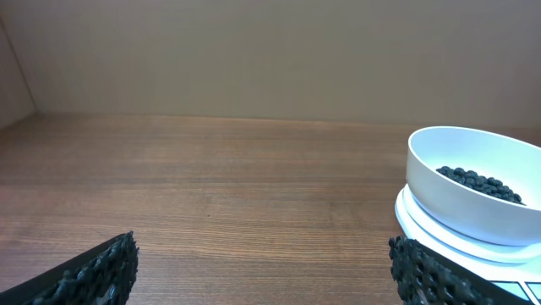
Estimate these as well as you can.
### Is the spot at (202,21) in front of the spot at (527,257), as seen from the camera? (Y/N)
N

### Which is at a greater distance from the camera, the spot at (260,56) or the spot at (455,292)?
spot at (260,56)

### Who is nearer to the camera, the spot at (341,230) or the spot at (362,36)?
spot at (341,230)

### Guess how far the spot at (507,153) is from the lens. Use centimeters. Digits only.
34.0

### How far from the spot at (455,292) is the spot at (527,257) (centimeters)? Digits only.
29.1

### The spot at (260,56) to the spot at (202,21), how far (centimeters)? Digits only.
12.9

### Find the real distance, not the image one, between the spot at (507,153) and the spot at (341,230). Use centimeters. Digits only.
22.9

